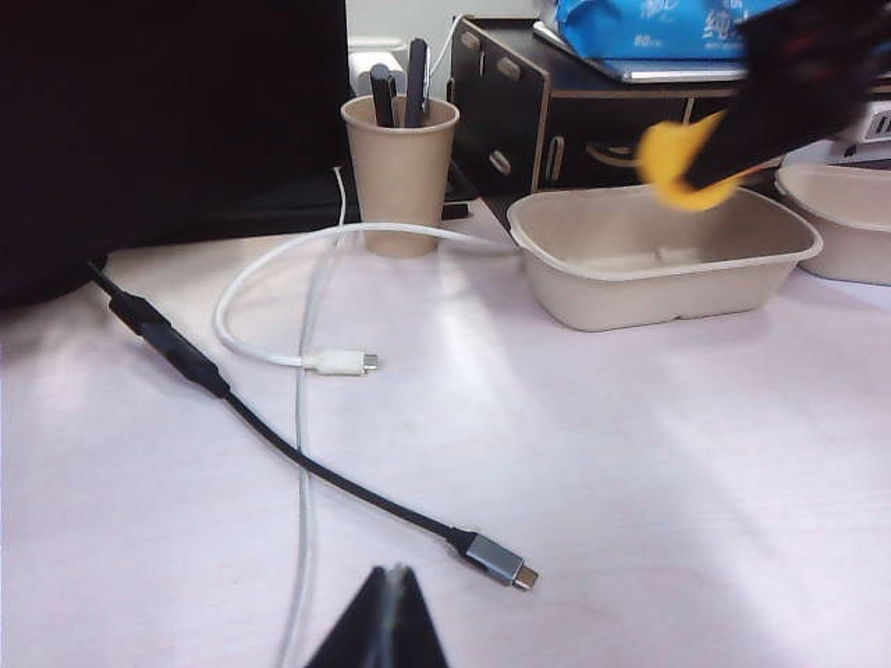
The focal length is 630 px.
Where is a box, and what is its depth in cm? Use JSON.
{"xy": [655, 256], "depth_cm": 45.2}
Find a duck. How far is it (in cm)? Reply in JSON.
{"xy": [675, 156], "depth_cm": 31.9}
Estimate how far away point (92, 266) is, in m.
0.364
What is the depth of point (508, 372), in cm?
34.3
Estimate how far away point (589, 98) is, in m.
0.403
